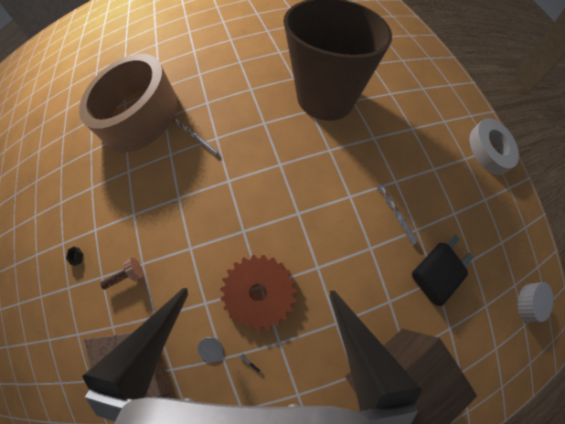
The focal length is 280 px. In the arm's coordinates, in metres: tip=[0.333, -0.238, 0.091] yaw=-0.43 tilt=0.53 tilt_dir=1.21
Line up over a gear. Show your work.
Gear: at (245, 302)
Where the gripper would land: (261, 293)
Gap right in the image ≈ -0.011 m
Gap up in the image ≈ -0.006 m
Image right, in the arm's axes = (cos(yaw), sin(yaw)) = (cos(-0.43), sin(-0.43)) = (0.909, -0.417)
Image up, in the arm's axes = (-sin(yaw), cos(yaw)) = (0.417, 0.909)
Move = gap right × image right + gap up × image up = -0.011 × (0.909, -0.417) + (-0.006) × (0.417, 0.909) = (-0.013, -0.001) m
Target = tip + move = (0.333, -0.238) + (-0.013, -0.001) = (0.320, -0.239) m
Length of the move = √((-0.013)² + (-0.001)²) = 0.013 m
Already lined up (within 0.02 m)? 0.013 < 0.02, so yes
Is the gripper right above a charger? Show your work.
Charger: at (442, 271)
Where the gripper would land: (261, 293)
Gap right in the image ≈ 0.144 m
Gap up in the image ≈ 0.011 m
Image right, in the arm's axes = (cos(yaw), sin(yaw)) = (cos(-0.43), sin(-0.43)) = (0.909, -0.417)
Image up, in the arm's axes = (-sin(yaw), cos(yaw)) = (0.417, 0.909)
Move = gap right × image right + gap up × image up = 0.144 × (0.909, -0.417) + 0.011 × (0.417, 0.909) = (0.135, -0.050) m
Target = tip + move = (0.333, -0.238) + (0.135, -0.050) = (0.468, -0.288) m
Length of the move = √(0.135² + (-0.050)²) = 0.144 m
Lined up (within 0.02 m)? 0.144 ≥ 0.02, so no
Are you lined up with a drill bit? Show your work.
Drill bit: at (399, 216)
Where the gripper would land: (261, 293)
Gap right in the image ≈ 0.116 m
Gap up in the image ≈ 0.062 m
Image right, in the arm's axes = (cos(yaw), sin(yaw)) = (cos(-0.43), sin(-0.43)) = (0.909, -0.417)
Image up, in the arm's axes = (-sin(yaw), cos(yaw)) = (0.417, 0.909)
Move = gap right × image right + gap up × image up = 0.116 × (0.909, -0.417) + 0.062 × (0.417, 0.909) = (0.131, 0.008) m
Target = tip + move = (0.333, -0.238) + (0.131, 0.008) = (0.464, -0.230) m
Length of the move = √(0.131² + 0.008²) = 0.131 m
Lined up (within 0.02 m)? 0.131 ≥ 0.02, so no
